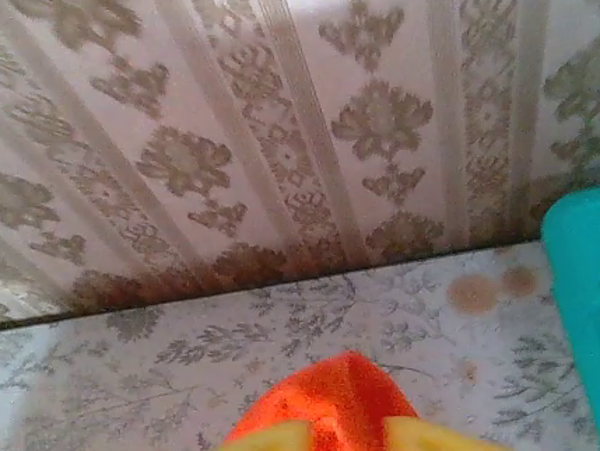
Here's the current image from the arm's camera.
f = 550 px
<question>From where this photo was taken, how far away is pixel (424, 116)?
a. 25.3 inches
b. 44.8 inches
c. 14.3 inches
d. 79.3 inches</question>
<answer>c</answer>
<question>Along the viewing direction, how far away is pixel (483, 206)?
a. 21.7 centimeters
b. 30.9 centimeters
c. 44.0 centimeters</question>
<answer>c</answer>
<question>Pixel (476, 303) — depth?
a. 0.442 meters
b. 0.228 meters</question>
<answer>a</answer>
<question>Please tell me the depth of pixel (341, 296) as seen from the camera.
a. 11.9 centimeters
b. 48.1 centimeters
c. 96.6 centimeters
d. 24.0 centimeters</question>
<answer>b</answer>
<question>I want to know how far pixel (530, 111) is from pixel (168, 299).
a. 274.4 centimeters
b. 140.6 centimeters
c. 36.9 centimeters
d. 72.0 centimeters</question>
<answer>c</answer>
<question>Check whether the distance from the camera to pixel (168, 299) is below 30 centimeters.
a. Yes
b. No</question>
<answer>b</answer>
